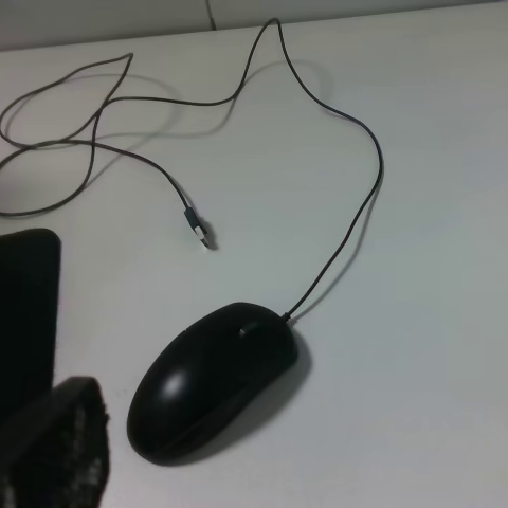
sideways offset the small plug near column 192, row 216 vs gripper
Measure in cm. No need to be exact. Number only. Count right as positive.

-9

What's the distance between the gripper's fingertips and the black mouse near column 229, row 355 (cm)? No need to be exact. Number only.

27

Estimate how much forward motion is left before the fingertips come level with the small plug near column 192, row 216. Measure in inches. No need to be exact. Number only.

14

